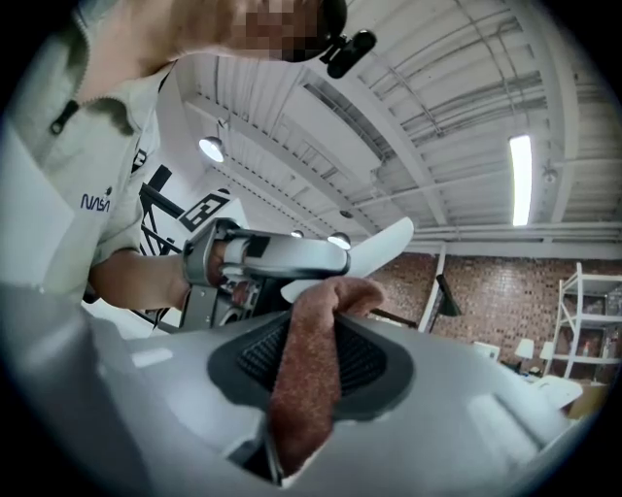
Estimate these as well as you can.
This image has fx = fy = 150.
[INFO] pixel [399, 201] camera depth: 98 in
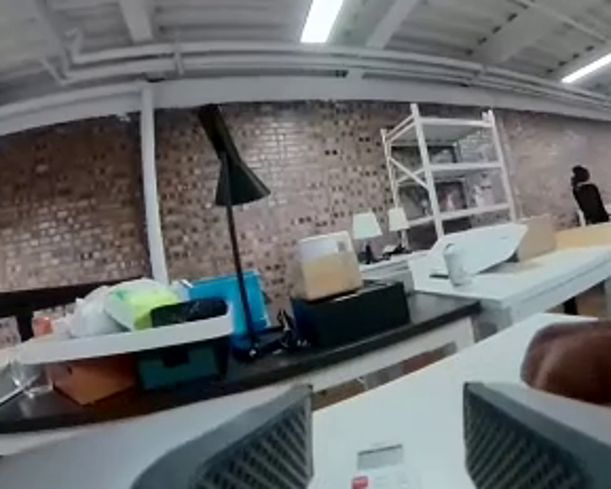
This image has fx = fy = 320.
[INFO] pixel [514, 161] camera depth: 137 in
